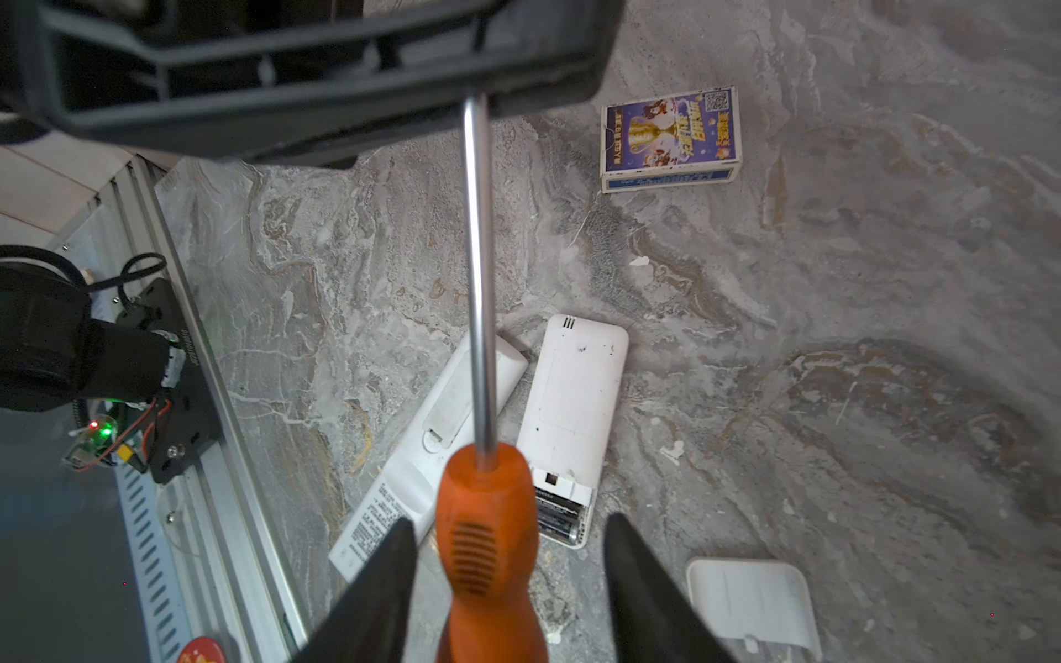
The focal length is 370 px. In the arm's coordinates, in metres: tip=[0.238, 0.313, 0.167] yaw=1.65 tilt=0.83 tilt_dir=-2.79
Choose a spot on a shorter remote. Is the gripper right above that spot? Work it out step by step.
Shorter remote: pixel (574, 395)
Spot straight below the gripper: (501, 538)
Gap right in the picture: about 0.007 m
Gap up in the picture: about 0.052 m
Picture right, in the arm's axes = (cos(yaw), sin(yaw)) = (cos(1.65), sin(1.65)) = (-0.079, 0.997)
Picture up, in the arm's axes = (-sin(yaw), cos(yaw)) = (-0.997, -0.079)
Move = gap right * picture right + gap up * picture up = 0.007 * (-0.079, 0.997) + 0.052 * (-0.997, -0.079) = (-0.052, 0.003) m
New position = tip + move = (0.238, 0.313) + (-0.052, 0.003) = (0.186, 0.316) m
Distance to move = sqrt((-0.052)^2 + 0.003^2) = 0.052 m
Lined up (within 0.02 m)? 0.052 >= 0.02, so no
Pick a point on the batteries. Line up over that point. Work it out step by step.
Batteries: pixel (555, 520)
Spot straight below the gripper: (501, 538)
Gap right in the picture: about -0.009 m (measured parallel to the ground, though from here the point appears right of the landing spot)
Gap up in the picture: about -0.016 m (measured parallel to the ground, though from here the point appears above the landing spot)
Picture right, in the arm's axes = (cos(yaw), sin(yaw)) = (cos(1.65), sin(1.65)) = (-0.079, 0.997)
Picture up, in the arm's axes = (-sin(yaw), cos(yaw)) = (-0.997, -0.079)
Move = gap right * picture right + gap up * picture up = -0.009 * (-0.079, 0.997) + (-0.016) * (-0.997, -0.079) = (0.017, -0.008) m
New position = tip + move = (0.238, 0.313) + (0.017, -0.008) = (0.255, 0.305) m
Distance to move = sqrt(0.017^2 + (-0.008)^2) = 0.019 m
Lined up already (within 0.02 m)? 0.019 < 0.02, so yes
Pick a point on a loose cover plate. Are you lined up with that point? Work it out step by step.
Loose cover plate: pixel (751, 601)
Spot straight below the gripper: (501, 538)
Gap right in the picture: about 0.091 m
Gap up in the picture: about -0.050 m
Picture right, in the arm's axes = (cos(yaw), sin(yaw)) = (cos(1.65), sin(1.65)) = (-0.079, 0.997)
Picture up, in the arm's axes = (-sin(yaw), cos(yaw)) = (-0.997, -0.079)
Move = gap right * picture right + gap up * picture up = 0.091 * (-0.079, 0.997) + (-0.050) * (-0.997, -0.079) = (0.043, 0.095) m
New position = tip + move = (0.238, 0.313) + (0.043, 0.095) = (0.281, 0.408) m
Distance to move = sqrt(0.043^2 + 0.095^2) = 0.104 m
Lined up (within 0.02 m)? 0.104 >= 0.02, so no
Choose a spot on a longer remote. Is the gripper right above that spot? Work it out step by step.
Longer remote: pixel (426, 435)
Spot straight below the gripper: (501, 538)
Gap right in the picture: about -0.093 m
Gap up in the picture: about 0.031 m
Picture right, in the arm's axes = (cos(yaw), sin(yaw)) = (cos(1.65), sin(1.65)) = (-0.079, 0.997)
Picture up, in the arm's axes = (-sin(yaw), cos(yaw)) = (-0.997, -0.079)
Move = gap right * picture right + gap up * picture up = -0.093 * (-0.079, 0.997) + 0.031 * (-0.997, -0.079) = (-0.024, -0.095) m
New position = tip + move = (0.238, 0.313) + (-0.024, -0.095) = (0.214, 0.218) m
Distance to move = sqrt((-0.024)^2 + (-0.095)^2) = 0.098 m
Lined up (within 0.02 m)? 0.098 >= 0.02, so no
